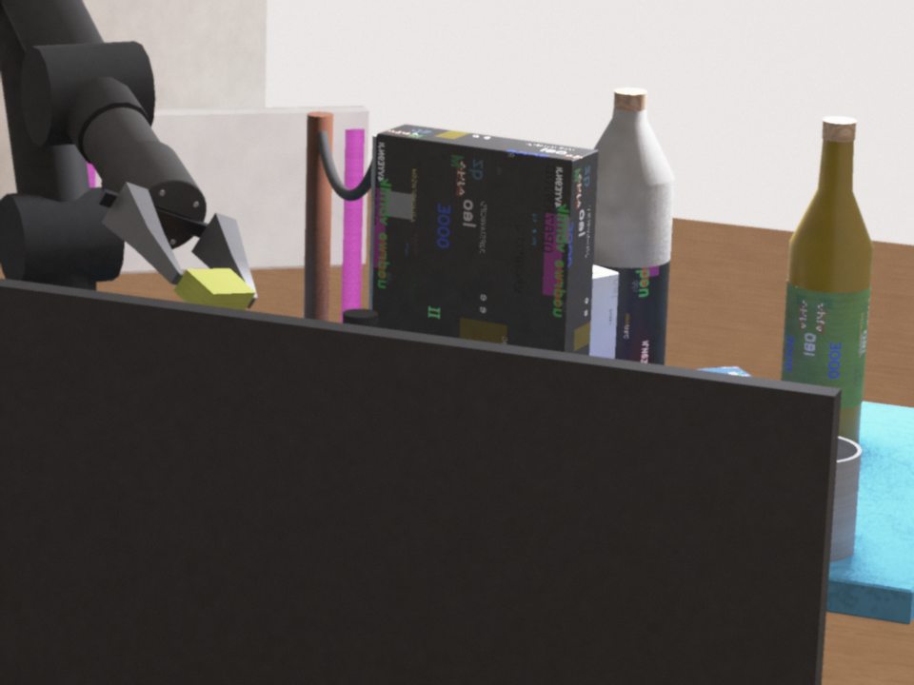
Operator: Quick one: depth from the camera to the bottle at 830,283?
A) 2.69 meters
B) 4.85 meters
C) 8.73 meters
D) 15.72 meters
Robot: A
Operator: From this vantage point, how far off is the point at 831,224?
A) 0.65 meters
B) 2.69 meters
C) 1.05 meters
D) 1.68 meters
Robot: B
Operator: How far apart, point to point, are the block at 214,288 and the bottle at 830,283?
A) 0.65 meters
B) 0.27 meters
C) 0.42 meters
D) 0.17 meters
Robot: A
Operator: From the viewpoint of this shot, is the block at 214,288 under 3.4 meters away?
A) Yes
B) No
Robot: A
